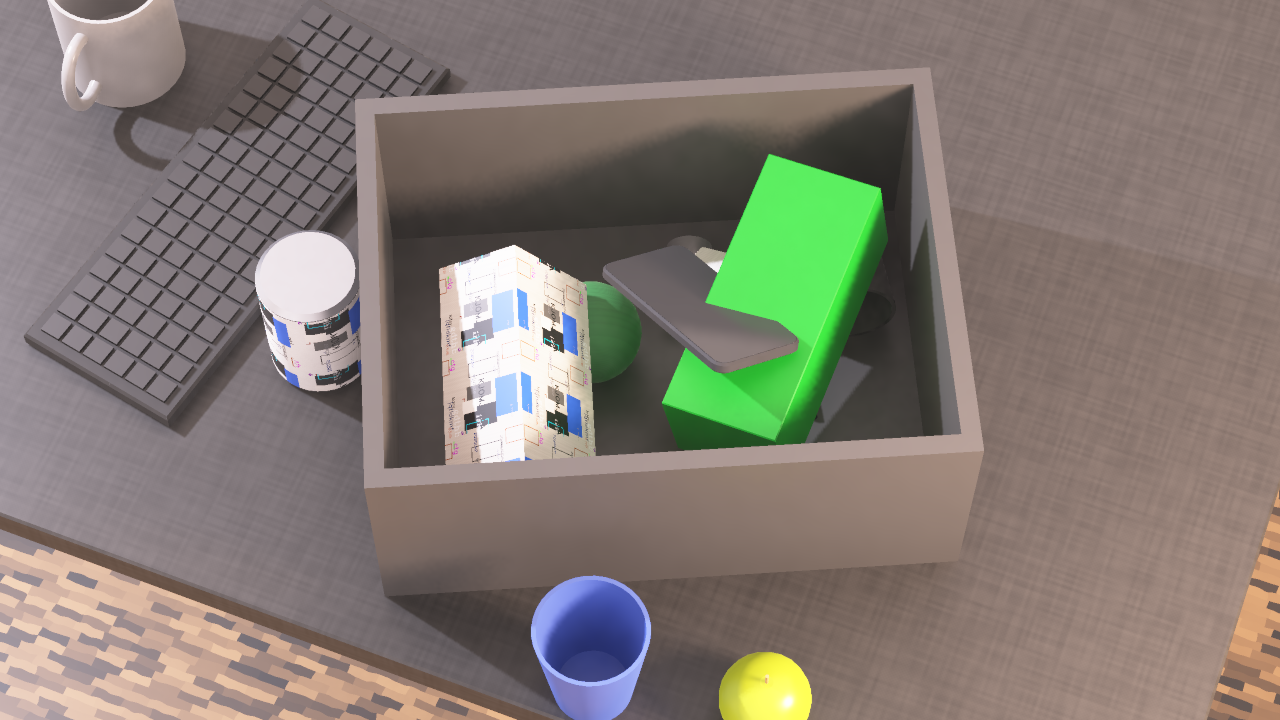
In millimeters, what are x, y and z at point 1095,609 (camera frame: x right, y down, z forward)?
(315, 173, 1971)

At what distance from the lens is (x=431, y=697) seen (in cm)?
288.2

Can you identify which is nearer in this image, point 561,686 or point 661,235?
point 561,686

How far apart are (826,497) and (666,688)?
179 millimetres

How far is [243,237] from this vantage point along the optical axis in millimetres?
2095

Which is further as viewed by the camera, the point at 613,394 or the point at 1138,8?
the point at 1138,8

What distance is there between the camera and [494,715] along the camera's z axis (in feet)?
9.43

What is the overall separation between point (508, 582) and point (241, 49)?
50.3 centimetres

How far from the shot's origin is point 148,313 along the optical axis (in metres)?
2.06

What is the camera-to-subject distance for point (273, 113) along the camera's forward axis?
214.7 centimetres

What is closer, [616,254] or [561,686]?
[561,686]

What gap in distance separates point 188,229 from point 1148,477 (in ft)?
2.36

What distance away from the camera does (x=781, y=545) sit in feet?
6.38

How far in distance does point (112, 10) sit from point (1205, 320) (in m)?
0.86

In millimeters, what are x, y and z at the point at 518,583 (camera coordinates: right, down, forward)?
(-84, 155, 1971)

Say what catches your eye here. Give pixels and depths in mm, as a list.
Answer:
- phone (687, 314): 1909 mm

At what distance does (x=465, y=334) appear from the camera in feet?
6.33

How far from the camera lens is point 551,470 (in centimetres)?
183.2
